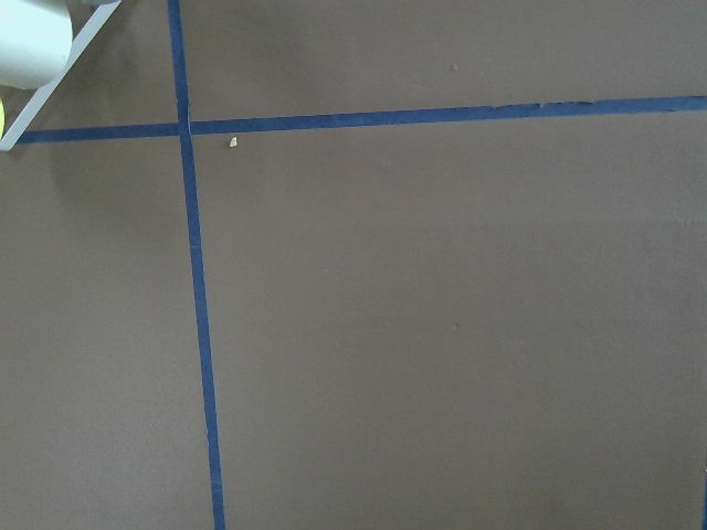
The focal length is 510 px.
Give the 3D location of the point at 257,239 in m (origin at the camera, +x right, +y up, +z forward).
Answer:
(-0.076, 0.023, 0.404)

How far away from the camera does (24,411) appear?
45.5 centimetres

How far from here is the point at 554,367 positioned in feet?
1.29

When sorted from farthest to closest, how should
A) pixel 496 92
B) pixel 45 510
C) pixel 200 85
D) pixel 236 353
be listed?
pixel 45 510 → pixel 236 353 → pixel 200 85 → pixel 496 92

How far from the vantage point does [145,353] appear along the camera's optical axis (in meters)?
0.43

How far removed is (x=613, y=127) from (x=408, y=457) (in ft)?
0.97

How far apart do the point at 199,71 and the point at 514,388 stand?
1.121 ft

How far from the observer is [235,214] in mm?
403

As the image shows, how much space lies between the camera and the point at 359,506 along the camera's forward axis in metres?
0.43

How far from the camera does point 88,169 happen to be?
0.41 meters

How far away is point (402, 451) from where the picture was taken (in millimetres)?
419

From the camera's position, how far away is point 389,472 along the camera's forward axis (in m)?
0.42

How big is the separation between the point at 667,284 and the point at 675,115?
11.9cm

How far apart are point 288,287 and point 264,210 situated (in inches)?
2.50

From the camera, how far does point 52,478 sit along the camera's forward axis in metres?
0.46

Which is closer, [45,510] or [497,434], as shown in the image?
[497,434]

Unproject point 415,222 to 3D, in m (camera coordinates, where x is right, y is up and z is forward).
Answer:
(0.047, 0.034, 0.387)

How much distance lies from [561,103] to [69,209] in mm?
389

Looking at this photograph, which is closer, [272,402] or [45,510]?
[272,402]

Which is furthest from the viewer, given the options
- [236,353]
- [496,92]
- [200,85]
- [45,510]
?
[45,510]

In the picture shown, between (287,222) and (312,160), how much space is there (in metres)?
0.05

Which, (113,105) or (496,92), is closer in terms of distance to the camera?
(496,92)

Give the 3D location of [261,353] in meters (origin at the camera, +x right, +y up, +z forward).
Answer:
(-0.076, -0.070, 0.420)
